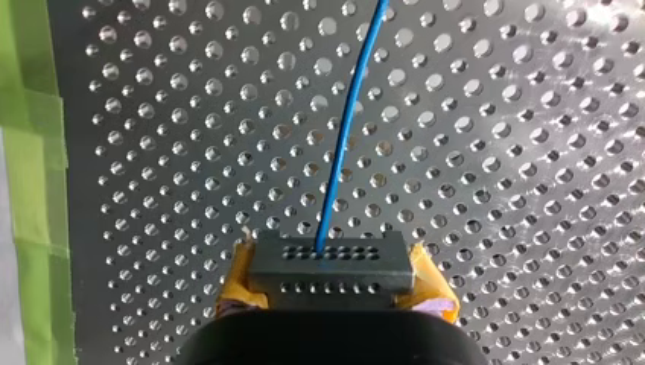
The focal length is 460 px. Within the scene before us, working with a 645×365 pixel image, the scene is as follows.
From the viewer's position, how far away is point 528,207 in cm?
26.6

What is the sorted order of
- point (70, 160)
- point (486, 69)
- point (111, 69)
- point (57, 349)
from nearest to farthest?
point (486, 69) → point (111, 69) → point (70, 160) → point (57, 349)

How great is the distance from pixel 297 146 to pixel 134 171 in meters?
0.104

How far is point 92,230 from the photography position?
1.009ft

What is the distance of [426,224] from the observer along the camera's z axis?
0.278m

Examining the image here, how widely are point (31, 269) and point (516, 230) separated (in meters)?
0.330

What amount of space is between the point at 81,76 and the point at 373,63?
16.7cm

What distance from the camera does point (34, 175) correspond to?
0.968ft

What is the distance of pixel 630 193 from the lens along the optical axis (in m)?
0.256

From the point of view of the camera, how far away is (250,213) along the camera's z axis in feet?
0.947

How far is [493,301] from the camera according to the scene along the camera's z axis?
0.969ft

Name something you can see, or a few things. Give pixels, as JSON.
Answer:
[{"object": "blue cable", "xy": [341, 152]}, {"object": "connector", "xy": [327, 263]}]

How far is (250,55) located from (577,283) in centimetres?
23.9

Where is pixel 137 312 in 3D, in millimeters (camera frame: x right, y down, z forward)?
(-135, 85, 333)

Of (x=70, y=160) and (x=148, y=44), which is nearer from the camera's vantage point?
(x=148, y=44)

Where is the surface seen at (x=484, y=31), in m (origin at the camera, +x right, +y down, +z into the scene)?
(0.080, -0.082, 0.231)

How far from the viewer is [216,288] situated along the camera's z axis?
31.6 centimetres

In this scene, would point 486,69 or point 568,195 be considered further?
point 568,195
